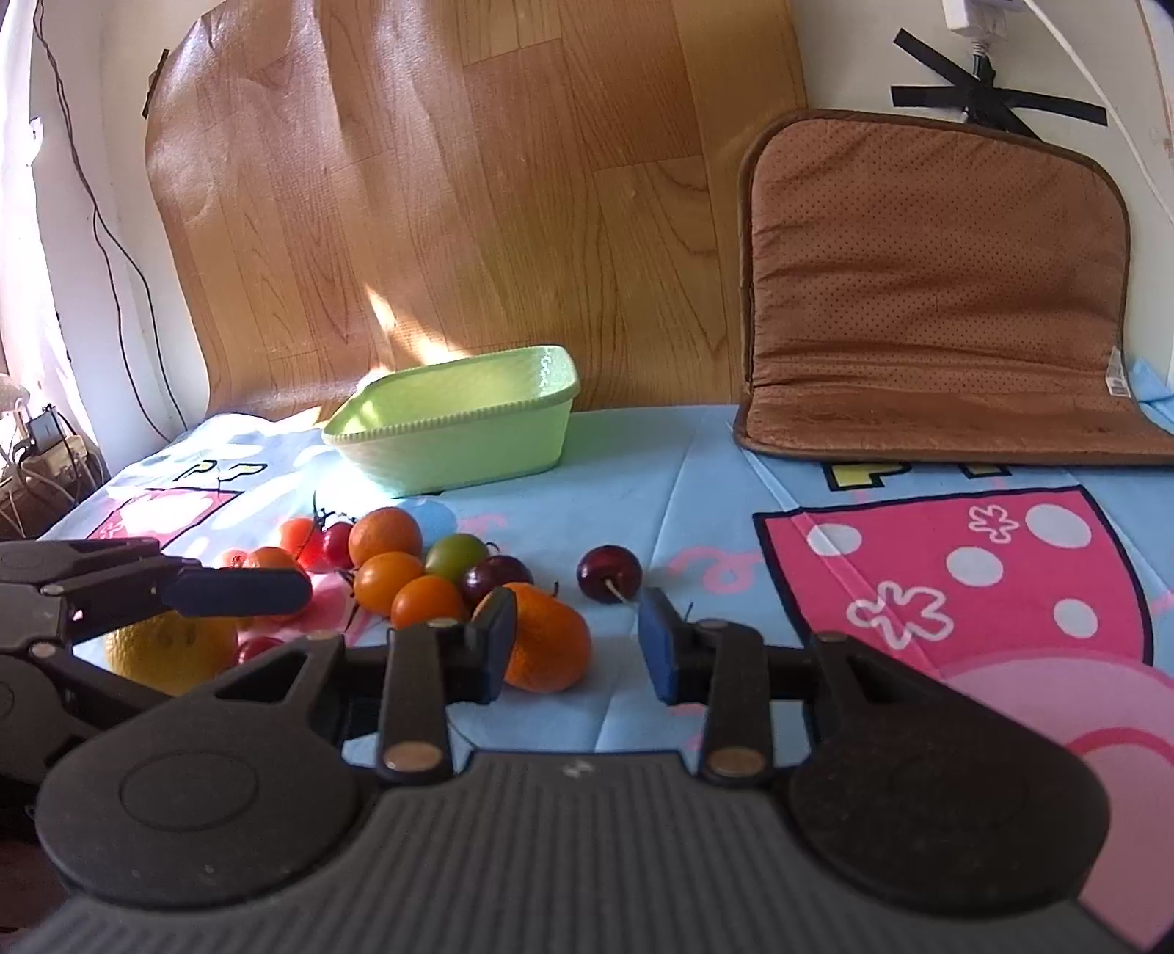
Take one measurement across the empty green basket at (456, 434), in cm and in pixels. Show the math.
Physical size ≈ 15.3 cm
Edge pixels: (336, 448), (574, 401)
Apparent size = √((574 − 336)² + (448 − 401)²) = 243 px
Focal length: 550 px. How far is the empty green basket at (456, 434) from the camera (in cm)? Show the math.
Depth = focal length × physical size ÷ apparent size = 550 × 15.3 ÷ 243 = 34.6 cm
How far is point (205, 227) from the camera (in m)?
0.524
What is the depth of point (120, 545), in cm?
15.1
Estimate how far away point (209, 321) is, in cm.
60.3
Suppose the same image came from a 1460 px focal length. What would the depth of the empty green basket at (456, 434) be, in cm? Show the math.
Depth = focal length × physical size ÷ apparent size = 1460 × 15.3 ÷ 243 = 91.9 cm
